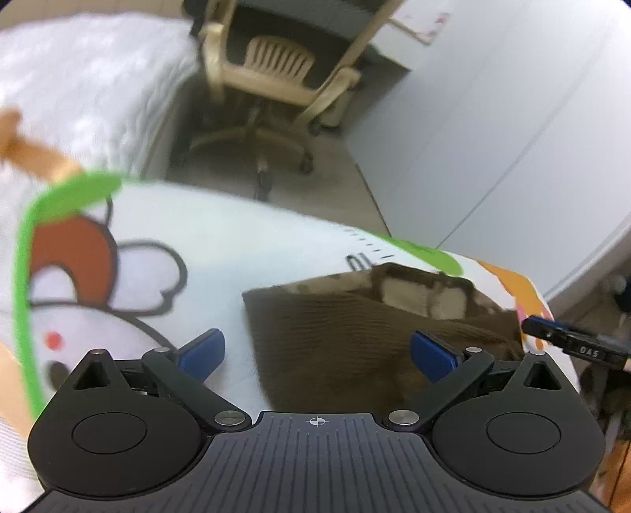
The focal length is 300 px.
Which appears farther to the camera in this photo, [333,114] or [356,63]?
[333,114]

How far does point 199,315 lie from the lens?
156 mm

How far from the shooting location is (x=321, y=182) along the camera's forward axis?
1.285m

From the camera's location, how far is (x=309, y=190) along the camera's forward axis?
1.211 metres

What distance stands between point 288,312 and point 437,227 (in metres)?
0.979

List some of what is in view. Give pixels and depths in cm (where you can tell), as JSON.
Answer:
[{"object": "dark brown knit sweater", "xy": [355, 331]}, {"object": "white quilted bed", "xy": [79, 91]}, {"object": "white cartoon-print sheet", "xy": [221, 252], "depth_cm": 18.6}, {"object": "white wall", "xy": [512, 118], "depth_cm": 71.1}]

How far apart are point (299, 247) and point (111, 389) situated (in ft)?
0.566

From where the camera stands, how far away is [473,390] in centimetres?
7.5

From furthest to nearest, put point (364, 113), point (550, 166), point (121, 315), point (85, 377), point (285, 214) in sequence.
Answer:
1. point (364, 113)
2. point (550, 166)
3. point (285, 214)
4. point (121, 315)
5. point (85, 377)

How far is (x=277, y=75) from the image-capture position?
71.9 cm

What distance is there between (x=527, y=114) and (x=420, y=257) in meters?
0.798

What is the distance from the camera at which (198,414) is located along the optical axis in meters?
0.058

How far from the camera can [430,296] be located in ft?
0.820

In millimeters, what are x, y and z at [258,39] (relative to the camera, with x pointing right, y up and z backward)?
(-165, 618, -638)

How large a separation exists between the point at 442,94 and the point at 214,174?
95.4 centimetres

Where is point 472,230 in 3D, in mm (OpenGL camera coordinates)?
(510, 104, -879)

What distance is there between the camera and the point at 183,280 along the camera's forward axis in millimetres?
162

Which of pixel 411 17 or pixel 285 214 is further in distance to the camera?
pixel 411 17
